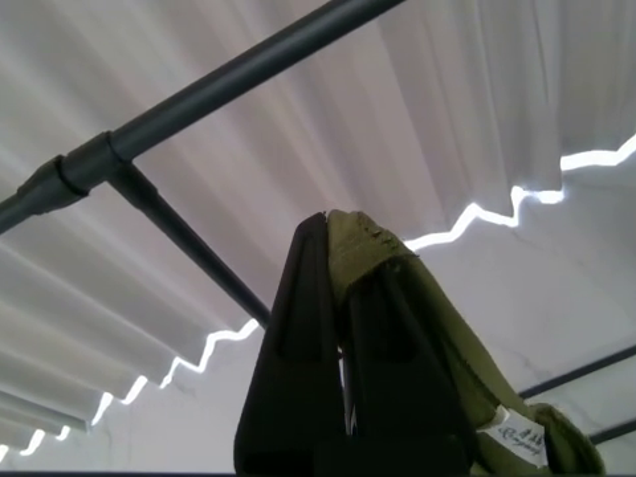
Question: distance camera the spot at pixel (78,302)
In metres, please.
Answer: 1.25

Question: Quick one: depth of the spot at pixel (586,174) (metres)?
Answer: 1.43

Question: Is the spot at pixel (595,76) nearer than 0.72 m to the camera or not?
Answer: no

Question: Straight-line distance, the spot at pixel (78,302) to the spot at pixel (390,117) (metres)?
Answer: 1.05

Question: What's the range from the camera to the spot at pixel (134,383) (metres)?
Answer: 1.59

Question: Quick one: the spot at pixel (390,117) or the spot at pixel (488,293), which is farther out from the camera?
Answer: spot at pixel (488,293)

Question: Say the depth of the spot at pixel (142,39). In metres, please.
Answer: 0.82

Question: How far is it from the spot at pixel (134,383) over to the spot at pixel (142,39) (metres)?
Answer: 1.27

